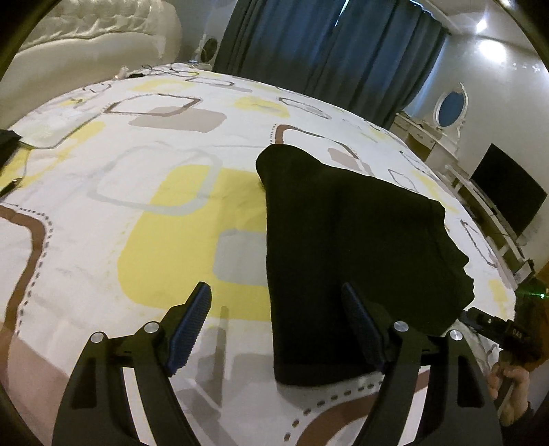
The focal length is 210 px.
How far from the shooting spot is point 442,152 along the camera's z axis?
170.6 centimetres

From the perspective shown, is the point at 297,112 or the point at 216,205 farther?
the point at 297,112

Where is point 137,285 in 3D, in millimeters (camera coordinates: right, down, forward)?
(-111, 44, 137)

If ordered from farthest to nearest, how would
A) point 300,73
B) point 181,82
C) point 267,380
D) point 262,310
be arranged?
point 300,73 > point 181,82 > point 262,310 > point 267,380

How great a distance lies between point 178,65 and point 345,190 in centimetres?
159.3

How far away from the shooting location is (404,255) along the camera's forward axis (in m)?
0.198

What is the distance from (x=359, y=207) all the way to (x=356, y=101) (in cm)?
307.1

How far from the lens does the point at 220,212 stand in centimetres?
22.5

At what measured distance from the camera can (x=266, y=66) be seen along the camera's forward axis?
2161mm

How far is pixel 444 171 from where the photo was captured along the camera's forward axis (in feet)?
5.718

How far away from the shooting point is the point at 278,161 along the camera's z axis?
0.233 m

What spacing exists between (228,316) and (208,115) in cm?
45.8

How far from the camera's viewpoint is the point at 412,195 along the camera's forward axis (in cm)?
24.7

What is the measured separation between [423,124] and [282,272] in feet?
10.708

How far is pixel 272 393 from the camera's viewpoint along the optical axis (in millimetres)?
114

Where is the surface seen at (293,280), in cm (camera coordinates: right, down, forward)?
(1.2, 3.7, 14.9)

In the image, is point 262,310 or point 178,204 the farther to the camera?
point 178,204

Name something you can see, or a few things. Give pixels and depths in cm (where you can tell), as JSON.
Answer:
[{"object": "patterned bedsheet", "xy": [172, 240], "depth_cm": 17.9}, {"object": "oval mirror", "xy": [450, 110]}, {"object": "black pants", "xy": [353, 240], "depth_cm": 19.0}, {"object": "dark TV screen", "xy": [508, 192]}]
